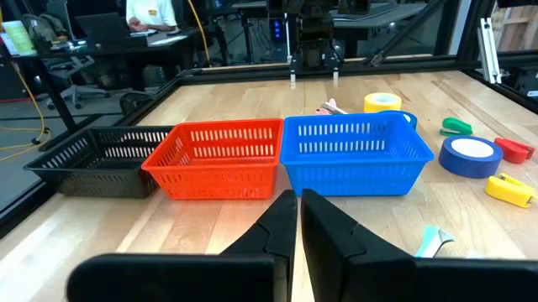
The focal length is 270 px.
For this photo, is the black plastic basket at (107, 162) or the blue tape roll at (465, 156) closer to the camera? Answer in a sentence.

It's the blue tape roll.

